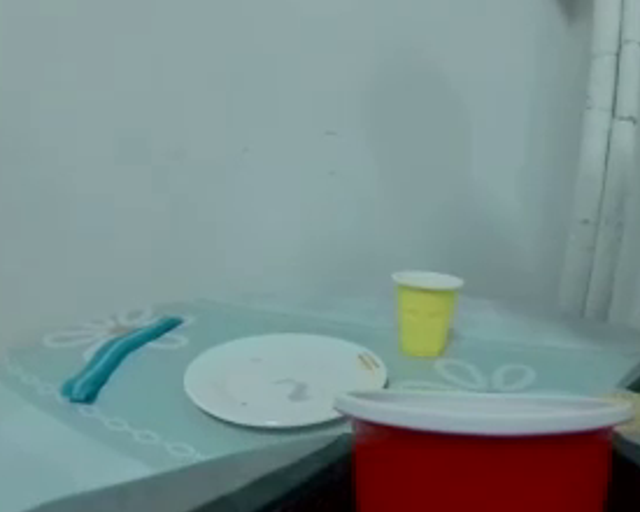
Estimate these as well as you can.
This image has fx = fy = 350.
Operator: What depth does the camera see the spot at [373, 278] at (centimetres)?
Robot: It's 79.2cm away.
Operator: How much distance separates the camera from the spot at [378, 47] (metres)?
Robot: The camera is 0.714m from the spot at [378, 47].
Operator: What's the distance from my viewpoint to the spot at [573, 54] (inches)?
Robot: About 30.6in from the camera.
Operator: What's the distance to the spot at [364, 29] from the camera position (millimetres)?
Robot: Approximately 702mm.
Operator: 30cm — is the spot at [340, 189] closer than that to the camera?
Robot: Nope.
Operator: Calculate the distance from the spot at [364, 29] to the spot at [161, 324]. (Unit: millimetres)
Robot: About 675mm apart.
